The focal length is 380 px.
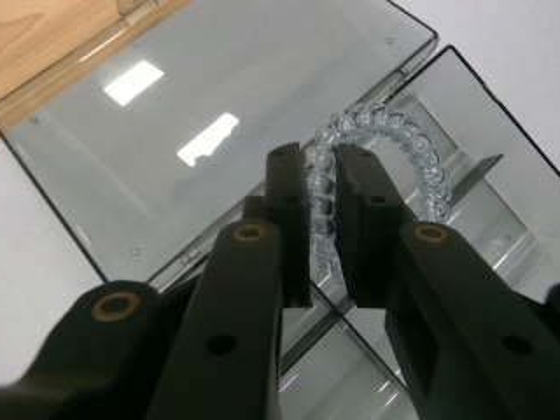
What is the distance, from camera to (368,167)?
0.355 feet

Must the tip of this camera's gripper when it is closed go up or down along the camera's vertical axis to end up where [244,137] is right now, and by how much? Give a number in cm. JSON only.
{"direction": "up", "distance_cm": 3.3}

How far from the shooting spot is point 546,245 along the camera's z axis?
216 mm

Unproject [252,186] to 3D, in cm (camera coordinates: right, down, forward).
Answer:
(-1.4, -1.2, 19.8)

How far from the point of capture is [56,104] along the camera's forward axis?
19.0cm

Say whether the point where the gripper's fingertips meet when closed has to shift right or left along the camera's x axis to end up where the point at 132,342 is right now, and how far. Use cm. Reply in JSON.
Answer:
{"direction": "left", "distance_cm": 3.1}

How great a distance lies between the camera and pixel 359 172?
0.104 metres

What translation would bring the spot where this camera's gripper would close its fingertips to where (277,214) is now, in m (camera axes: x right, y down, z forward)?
(-0.009, 0.006, -0.018)

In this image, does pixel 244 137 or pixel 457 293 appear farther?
pixel 244 137

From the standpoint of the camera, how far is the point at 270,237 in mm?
81

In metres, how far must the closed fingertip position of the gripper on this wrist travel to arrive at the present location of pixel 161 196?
0.108

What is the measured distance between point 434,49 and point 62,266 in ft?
0.755

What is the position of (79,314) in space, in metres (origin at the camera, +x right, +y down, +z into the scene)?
(-0.033, 0.017, 0.063)

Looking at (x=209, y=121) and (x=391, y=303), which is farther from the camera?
(x=209, y=121)

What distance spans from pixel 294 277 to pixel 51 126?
0.161m

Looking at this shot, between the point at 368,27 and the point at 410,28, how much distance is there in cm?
2.6

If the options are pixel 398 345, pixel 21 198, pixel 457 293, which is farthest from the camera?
pixel 21 198

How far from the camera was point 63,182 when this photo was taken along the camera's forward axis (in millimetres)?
186

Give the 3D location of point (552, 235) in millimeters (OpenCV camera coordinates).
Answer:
(151, 14, 204)

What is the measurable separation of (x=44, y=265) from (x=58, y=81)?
0.090 metres

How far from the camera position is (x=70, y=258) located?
0.183m

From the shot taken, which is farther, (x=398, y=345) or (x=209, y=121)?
(x=209, y=121)

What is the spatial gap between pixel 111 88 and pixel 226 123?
0.196 feet

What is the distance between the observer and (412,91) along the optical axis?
0.212 m

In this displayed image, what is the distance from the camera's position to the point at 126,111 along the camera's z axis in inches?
7.64

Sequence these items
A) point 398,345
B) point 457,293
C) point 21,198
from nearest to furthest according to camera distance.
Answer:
point 457,293
point 398,345
point 21,198

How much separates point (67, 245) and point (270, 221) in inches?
5.40
